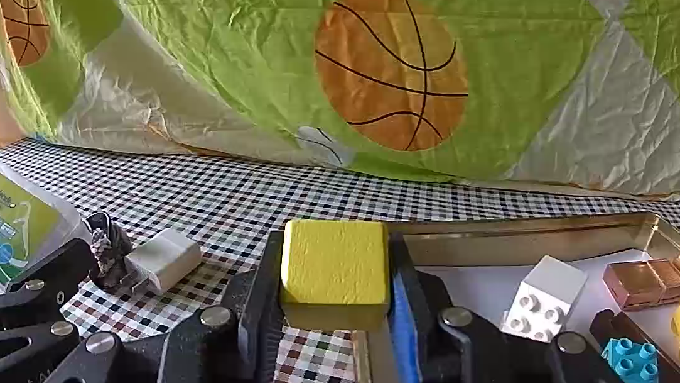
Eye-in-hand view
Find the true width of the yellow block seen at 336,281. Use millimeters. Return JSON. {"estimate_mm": 28}
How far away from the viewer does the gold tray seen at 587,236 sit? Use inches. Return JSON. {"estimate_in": 10.5}
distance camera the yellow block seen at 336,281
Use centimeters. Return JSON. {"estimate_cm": 9.6}
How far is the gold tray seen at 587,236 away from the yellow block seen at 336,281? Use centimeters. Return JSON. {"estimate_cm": 27.6}
